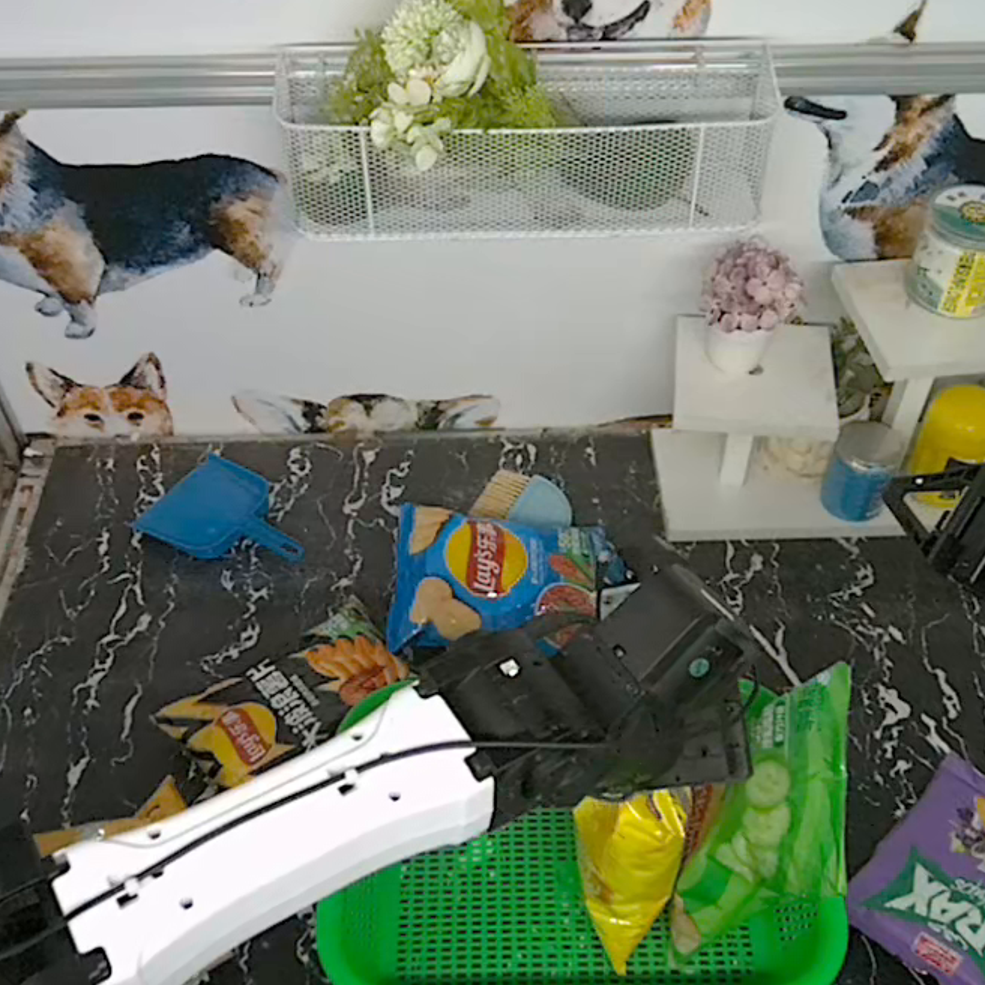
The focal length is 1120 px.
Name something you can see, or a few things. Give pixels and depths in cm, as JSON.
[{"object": "pink flower in white pot", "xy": [748, 287], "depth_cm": 99.8}, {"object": "blue plastic dustpan", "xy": [221, 506], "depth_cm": 119.7}, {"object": "purple Krax snack bag", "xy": [984, 894], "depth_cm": 87.2}, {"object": "green and white artificial plant", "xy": [445, 62], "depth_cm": 79.2}]
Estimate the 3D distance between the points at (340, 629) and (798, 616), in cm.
43.9
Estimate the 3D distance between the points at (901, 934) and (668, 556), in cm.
42.0
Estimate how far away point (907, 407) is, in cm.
110.0
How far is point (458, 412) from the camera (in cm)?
125.8
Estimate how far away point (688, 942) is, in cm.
85.4
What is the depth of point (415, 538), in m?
1.06
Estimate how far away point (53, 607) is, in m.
1.10
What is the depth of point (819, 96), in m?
1.00
